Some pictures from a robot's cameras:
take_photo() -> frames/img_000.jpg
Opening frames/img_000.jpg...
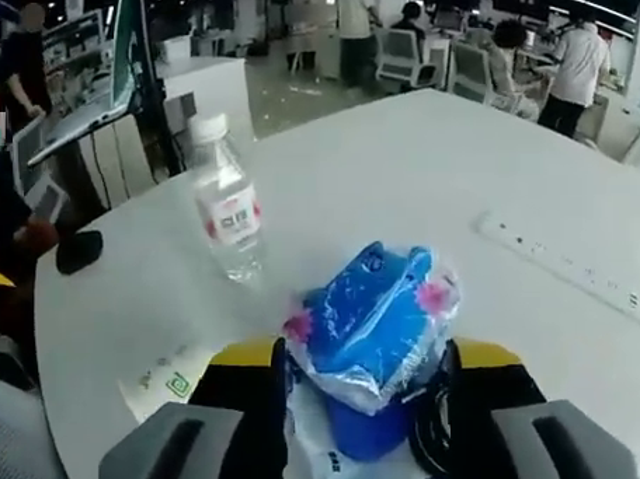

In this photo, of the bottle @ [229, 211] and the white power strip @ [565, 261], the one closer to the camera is the bottle.
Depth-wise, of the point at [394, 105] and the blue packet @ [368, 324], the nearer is the blue packet @ [368, 324].
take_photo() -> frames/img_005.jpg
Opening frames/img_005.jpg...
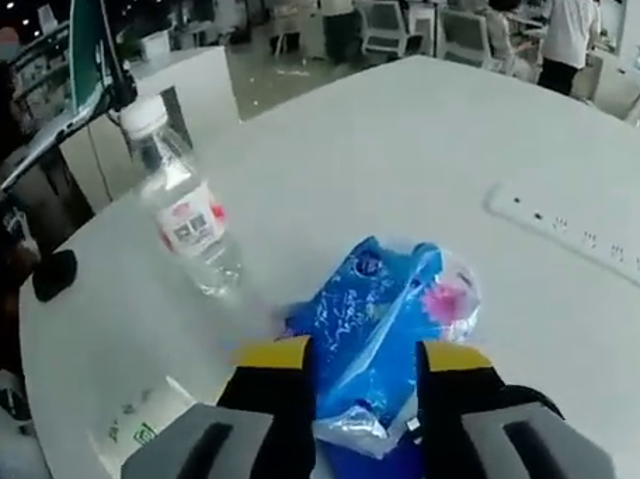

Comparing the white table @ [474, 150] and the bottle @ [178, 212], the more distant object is the white table.
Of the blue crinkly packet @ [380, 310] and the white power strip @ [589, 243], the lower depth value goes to the blue crinkly packet.
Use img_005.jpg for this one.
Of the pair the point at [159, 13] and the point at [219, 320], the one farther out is the point at [159, 13].
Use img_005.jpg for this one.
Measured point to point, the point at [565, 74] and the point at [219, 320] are 2.54 m apart.
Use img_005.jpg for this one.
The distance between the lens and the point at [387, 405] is 0.15 m.
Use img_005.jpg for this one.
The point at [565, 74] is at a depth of 1.38 m.
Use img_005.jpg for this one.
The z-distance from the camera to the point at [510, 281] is 0.22 m.
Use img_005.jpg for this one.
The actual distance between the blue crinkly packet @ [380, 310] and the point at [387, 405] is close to 0.06 m.
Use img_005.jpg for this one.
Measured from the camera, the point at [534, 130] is 0.39 m away.
